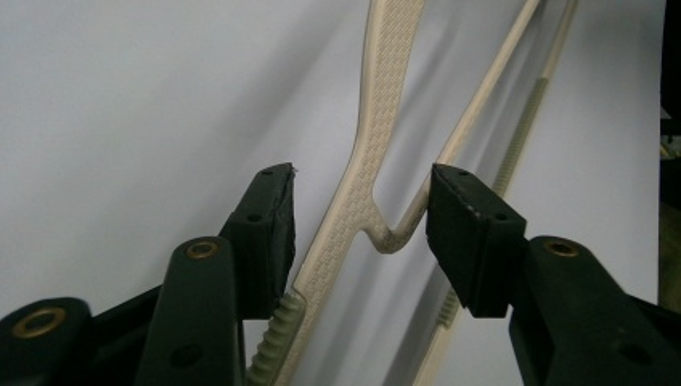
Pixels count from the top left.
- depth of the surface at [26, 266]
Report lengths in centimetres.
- Roughly 11.4 centimetres.
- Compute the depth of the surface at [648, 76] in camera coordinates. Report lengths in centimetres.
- Maybe 24.7 centimetres.
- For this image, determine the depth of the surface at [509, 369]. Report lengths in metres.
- 0.147 metres.
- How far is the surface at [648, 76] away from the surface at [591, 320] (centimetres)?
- Just about 28.3 centimetres.
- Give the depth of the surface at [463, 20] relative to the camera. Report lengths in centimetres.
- About 21.4 centimetres.
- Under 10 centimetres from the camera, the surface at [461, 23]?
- no
